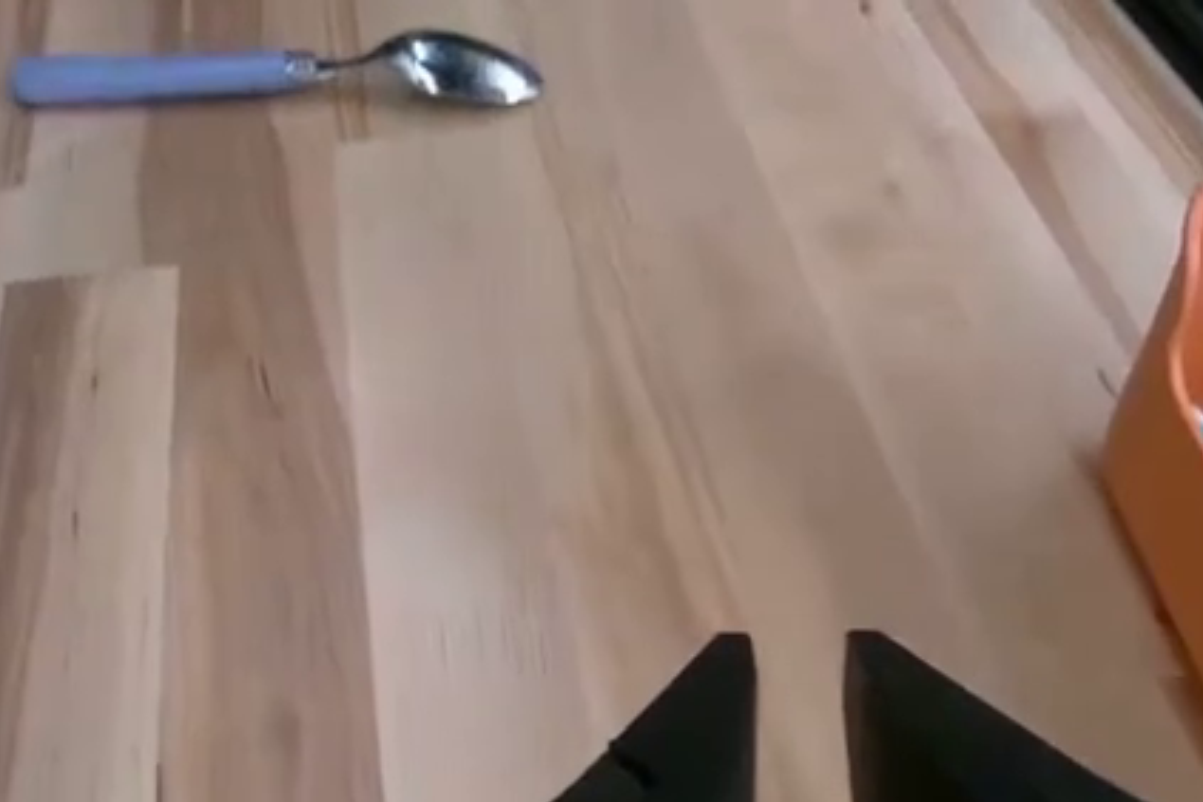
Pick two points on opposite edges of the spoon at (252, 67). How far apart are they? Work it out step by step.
Real span ≈ 16.5 cm
Endpoints: (12, 66), (536, 70)
Span in pixels = sqrt((536 - 12)^2 + (70 - 66)^2) = 524 px
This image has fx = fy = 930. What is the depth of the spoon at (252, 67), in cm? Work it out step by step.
Distance from the camera = focal length * real span / span in pixels = 930 * 16.5 / 524 = 29.3 cm
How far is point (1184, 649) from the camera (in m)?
0.227
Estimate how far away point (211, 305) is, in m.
0.254
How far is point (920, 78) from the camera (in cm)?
34.4
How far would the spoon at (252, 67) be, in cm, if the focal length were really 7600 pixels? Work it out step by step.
Distance from the camera = focal length * real span / span in pixels = 7600 * 16.5 / 524 = 239.3 cm
